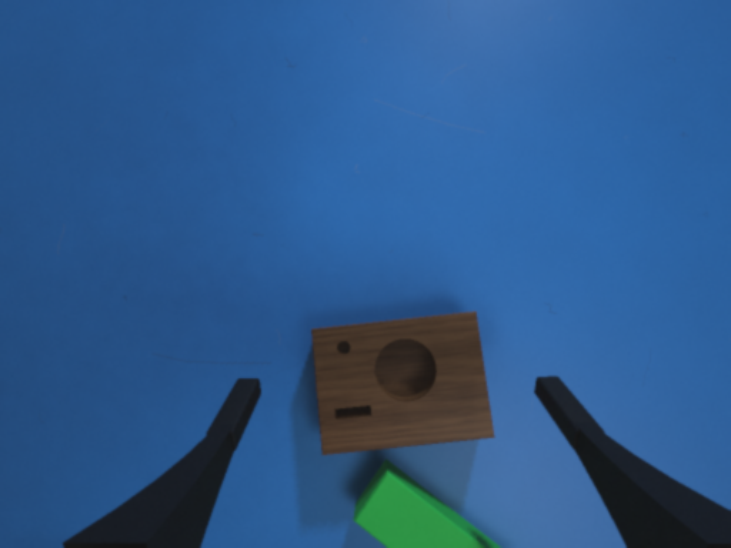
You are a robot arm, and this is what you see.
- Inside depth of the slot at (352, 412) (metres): 0.008 meters
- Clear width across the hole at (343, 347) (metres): 0.006 meters
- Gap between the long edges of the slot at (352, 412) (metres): 0.005 meters
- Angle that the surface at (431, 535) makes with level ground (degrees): 0 degrees
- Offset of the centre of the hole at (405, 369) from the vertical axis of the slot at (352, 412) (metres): 0.031 meters
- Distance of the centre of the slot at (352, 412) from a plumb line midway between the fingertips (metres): 0.025 meters
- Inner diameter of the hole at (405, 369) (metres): 0.028 meters
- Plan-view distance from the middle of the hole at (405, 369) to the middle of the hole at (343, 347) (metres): 0.030 meters
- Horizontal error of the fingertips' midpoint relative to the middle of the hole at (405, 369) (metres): 0.006 meters
